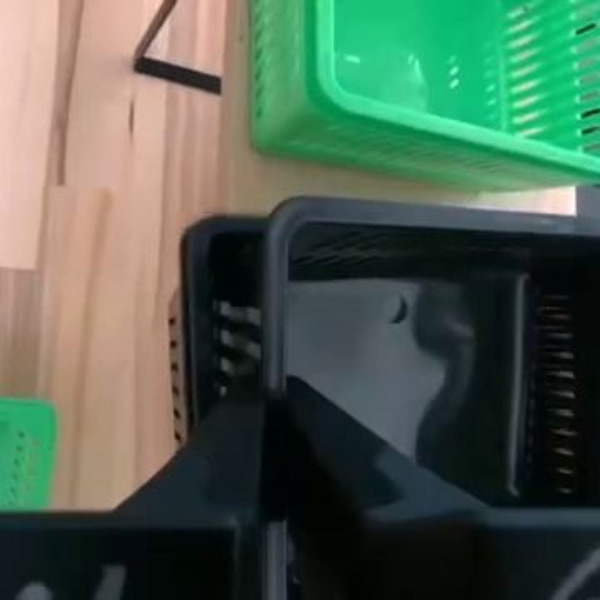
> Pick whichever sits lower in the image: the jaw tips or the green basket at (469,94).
the jaw tips
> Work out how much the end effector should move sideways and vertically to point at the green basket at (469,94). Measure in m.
right: 0.096 m / up: 0.058 m
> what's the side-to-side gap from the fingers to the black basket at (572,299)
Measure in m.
right: 0.111 m
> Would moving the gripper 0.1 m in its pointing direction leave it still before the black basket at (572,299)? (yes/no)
no
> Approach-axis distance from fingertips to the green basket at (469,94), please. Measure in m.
0.156 m
